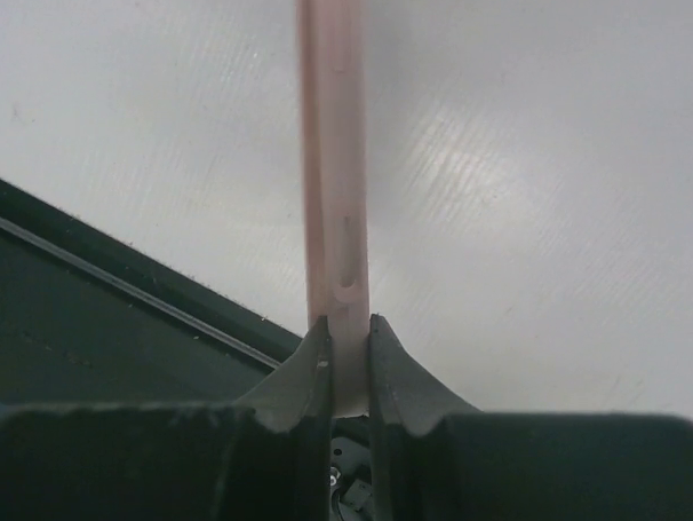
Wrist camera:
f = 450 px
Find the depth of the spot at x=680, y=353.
approximately 282 millimeters

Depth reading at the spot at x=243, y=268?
approximately 288 millimeters

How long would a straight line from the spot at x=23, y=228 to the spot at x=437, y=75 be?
approximately 276 millimeters

